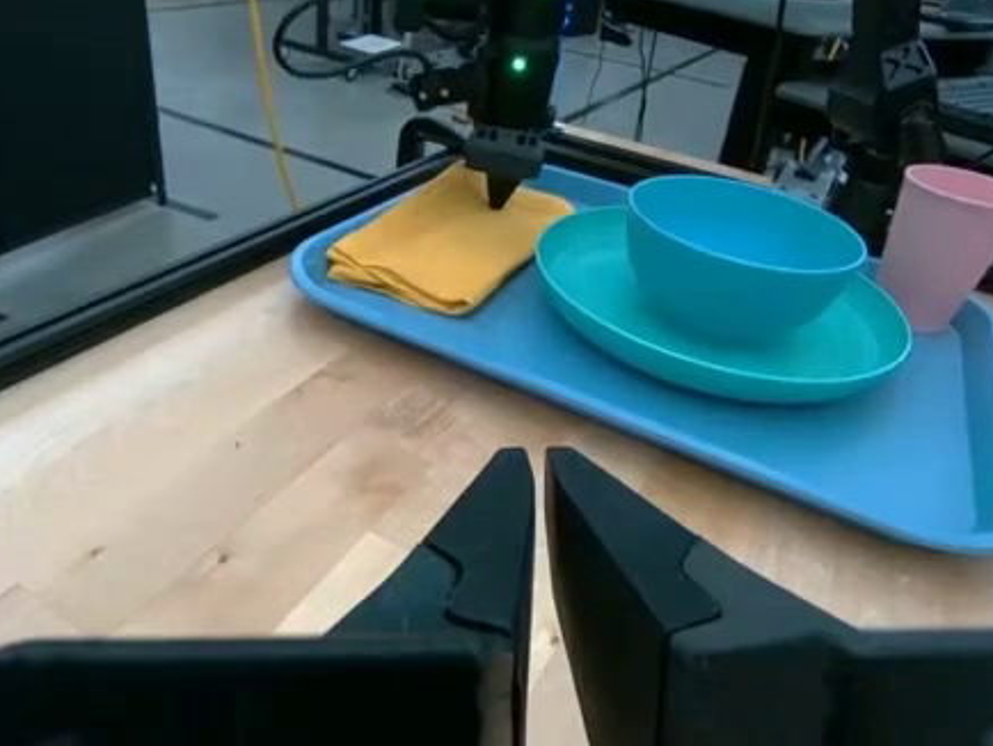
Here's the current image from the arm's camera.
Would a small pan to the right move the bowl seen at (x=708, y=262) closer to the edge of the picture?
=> No
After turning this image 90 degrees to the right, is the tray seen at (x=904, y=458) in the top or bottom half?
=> Bottom
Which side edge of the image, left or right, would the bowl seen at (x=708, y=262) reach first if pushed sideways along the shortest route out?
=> Right
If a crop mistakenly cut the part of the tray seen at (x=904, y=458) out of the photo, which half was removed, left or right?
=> Right
